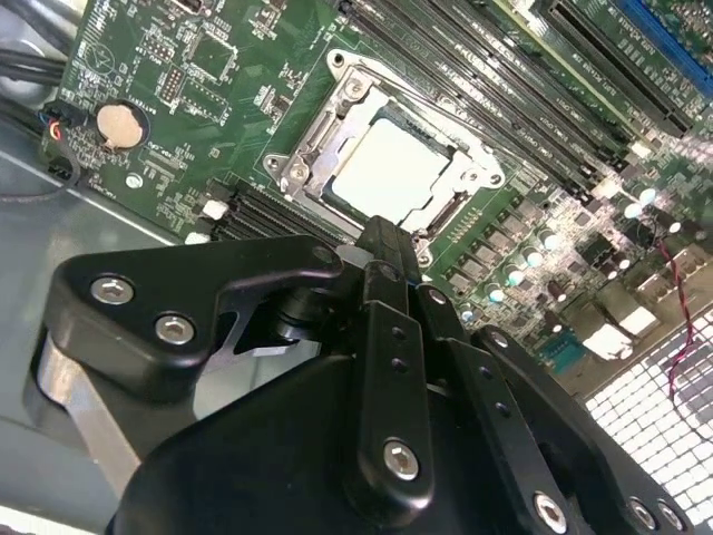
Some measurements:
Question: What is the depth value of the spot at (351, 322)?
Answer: The depth is 10.4 cm.

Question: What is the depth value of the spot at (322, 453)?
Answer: The depth is 6.6 cm.

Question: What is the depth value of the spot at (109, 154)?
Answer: The depth is 21.3 cm.

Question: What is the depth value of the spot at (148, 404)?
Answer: The depth is 6.8 cm.

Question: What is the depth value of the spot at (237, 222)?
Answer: The depth is 22.7 cm.

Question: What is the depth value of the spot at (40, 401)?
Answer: The depth is 7.6 cm.

